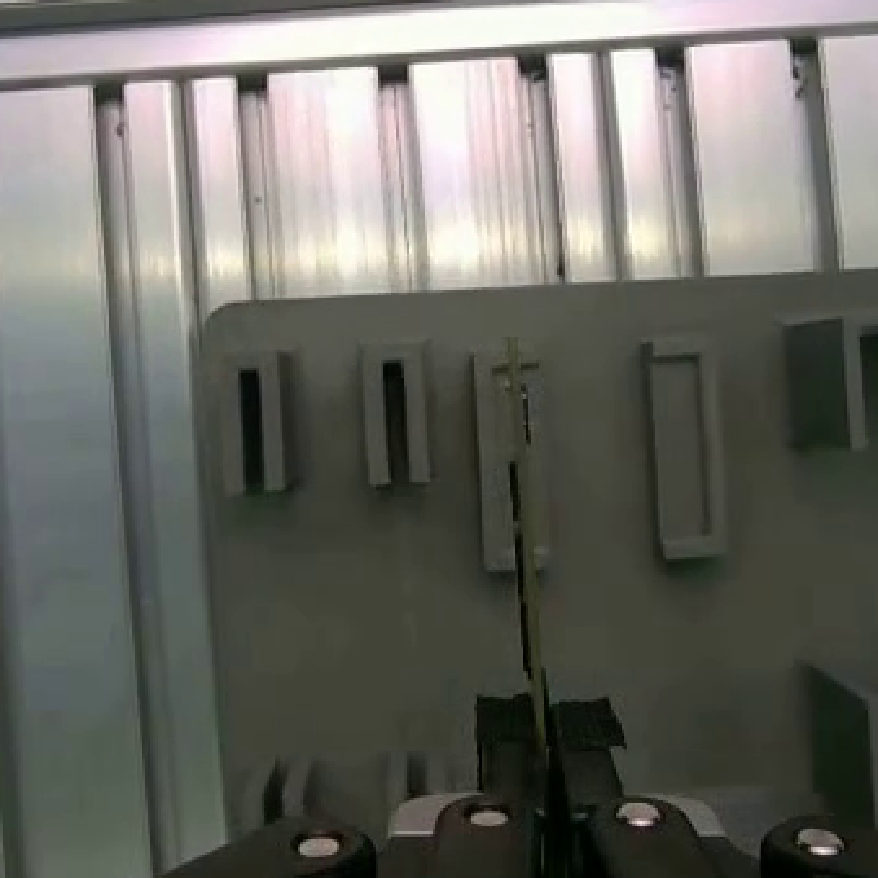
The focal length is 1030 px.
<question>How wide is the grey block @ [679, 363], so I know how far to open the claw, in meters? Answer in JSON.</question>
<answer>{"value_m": 0.018}</answer>
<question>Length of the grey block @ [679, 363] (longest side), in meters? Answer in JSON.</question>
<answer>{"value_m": 0.058}</answer>
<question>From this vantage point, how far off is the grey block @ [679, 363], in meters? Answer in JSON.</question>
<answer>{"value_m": 0.275}</answer>
